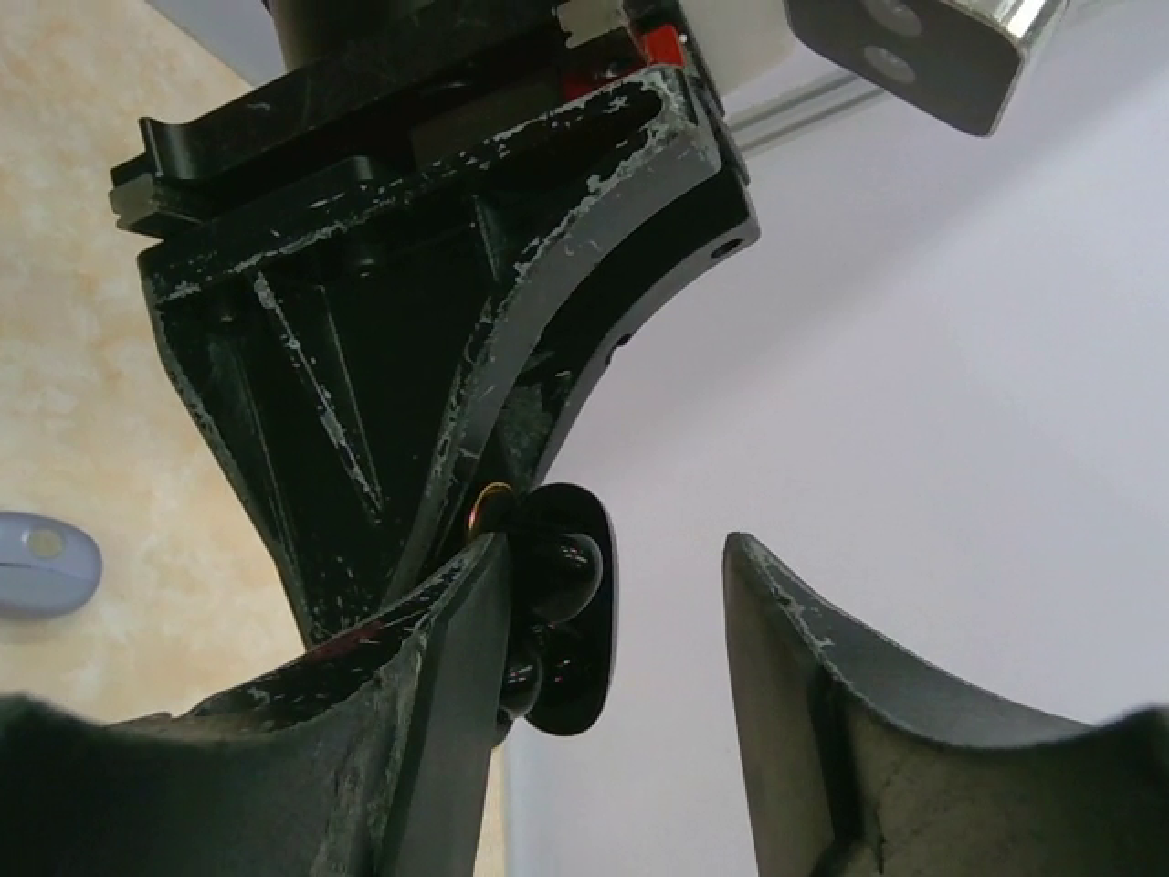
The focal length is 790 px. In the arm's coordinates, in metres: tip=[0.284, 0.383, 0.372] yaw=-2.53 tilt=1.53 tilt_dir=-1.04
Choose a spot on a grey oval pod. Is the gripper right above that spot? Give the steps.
Grey oval pod: at (19, 565)
Going straight down, the gripper lands at: (590, 558)
Error right in the image ≈ 0.049 m, ignoring height (the point only appears left of the landing spot because of the viewpoint)
Error up in the image ≈ 0.090 m
Image right, in the arm's axes = (cos(yaw), sin(yaw)) = (cos(-2.53), sin(-2.53)) = (-0.819, -0.574)
Image up, in the arm's axes = (-sin(yaw), cos(yaw)) = (0.574, -0.819)
Move = error right · image right + error up · image up = 0.049 · (-0.819, -0.574) + 0.090 · (0.574, -0.819) = (0.012, -0.102) m
New position = tip + move = (0.284, 0.383) + (0.012, -0.102) = (0.296, 0.281) m
Distance to move = √(0.012² + (-0.102)²) = 0.103 m
Lined up (within 0.02 m)? 0.103 ≥ 0.02, so no
